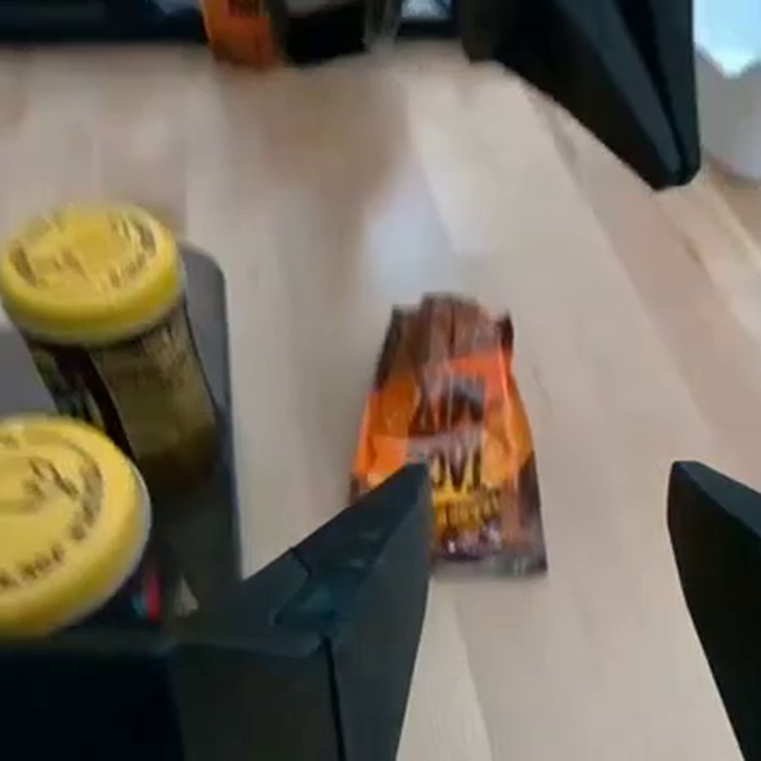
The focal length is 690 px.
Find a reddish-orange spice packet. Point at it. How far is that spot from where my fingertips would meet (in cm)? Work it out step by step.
Where the fingertips would meet: pixel (549, 495), depth ≈ 10.9 cm
Reddish-orange spice packet: pixel (453, 432), depth ≈ 28.2 cm
Forward = object depth − fingertip depth = 28.2 − 10.9 = 17.3 cm
Right of the fingertips ≈ -2.3 cm
Down from the fingertips ≈ 0.4 cm
Distance = √(forward² + right² + down²) = √(17.3² + (-2.3)² + 0.4²) = 17.5 cm
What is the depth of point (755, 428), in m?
0.334
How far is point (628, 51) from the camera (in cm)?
18.1
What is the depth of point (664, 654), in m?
0.260
